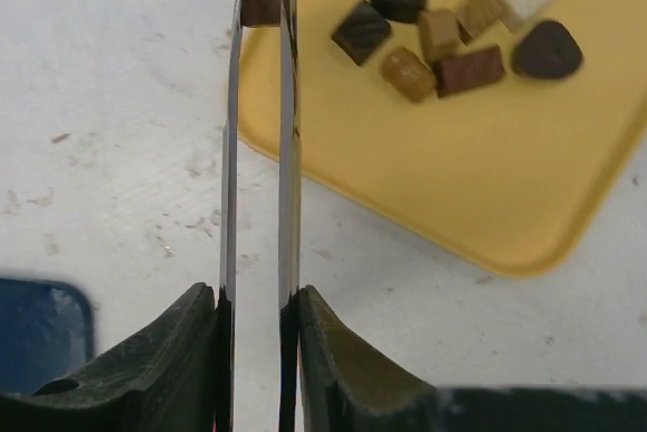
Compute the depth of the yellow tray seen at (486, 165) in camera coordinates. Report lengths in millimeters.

About 281 mm.

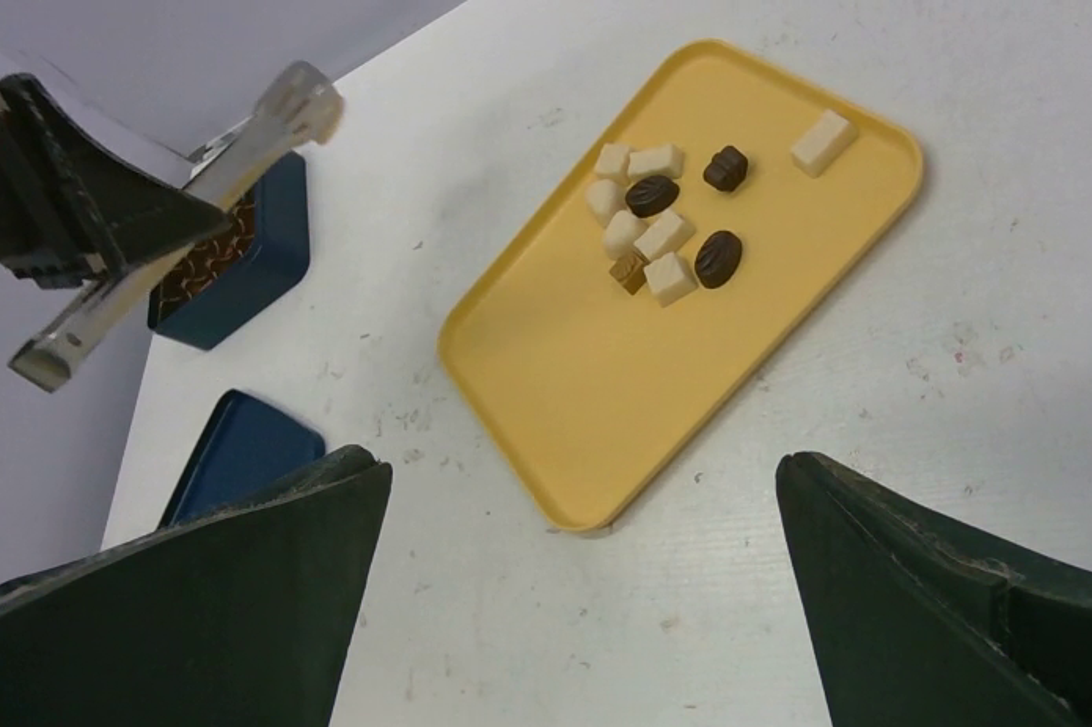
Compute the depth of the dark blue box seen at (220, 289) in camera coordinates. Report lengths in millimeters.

About 664 mm.

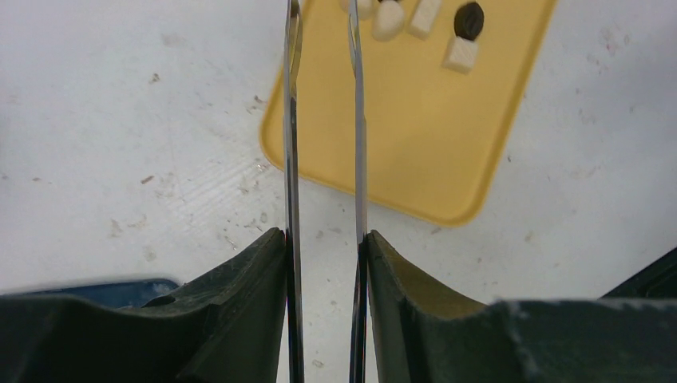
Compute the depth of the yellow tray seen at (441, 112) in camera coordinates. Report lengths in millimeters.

About 330 mm.

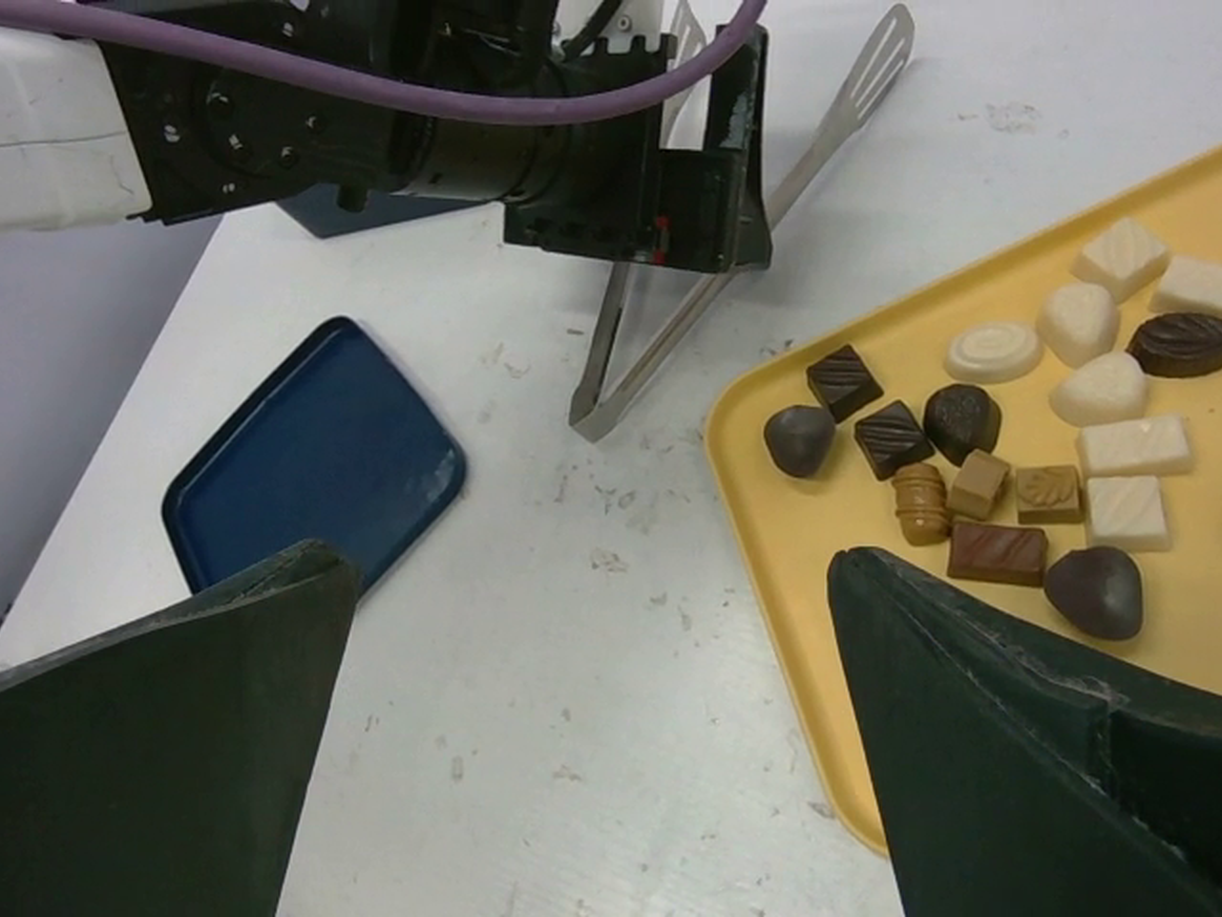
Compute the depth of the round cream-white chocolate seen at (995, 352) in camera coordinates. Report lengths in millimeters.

About 347 mm.

